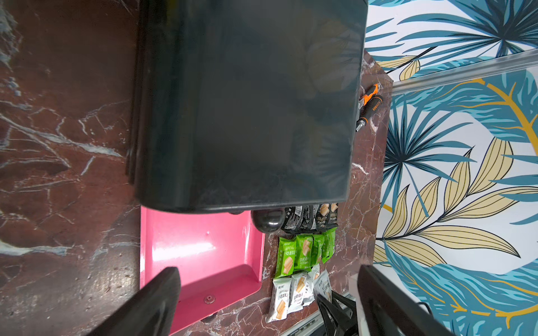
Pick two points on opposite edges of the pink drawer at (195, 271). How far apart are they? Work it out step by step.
Physical size: about 18.6 cm
Opposite edges: (140, 269), (261, 274)
Size in the image = sqrt((261 - 140)^2 + (274 - 269)^2) = 121 px
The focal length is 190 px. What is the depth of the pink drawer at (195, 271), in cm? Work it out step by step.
Distance from the camera = focal length * physical size / size in the image = 190 * 18.6 / 121 = 29.2 cm
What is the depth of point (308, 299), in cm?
45.1
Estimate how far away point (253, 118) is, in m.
0.12
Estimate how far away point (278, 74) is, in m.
0.13
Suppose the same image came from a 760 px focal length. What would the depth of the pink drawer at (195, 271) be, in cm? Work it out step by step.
Distance from the camera = focal length * physical size / size in the image = 760 * 18.6 / 121 = 116.8 cm
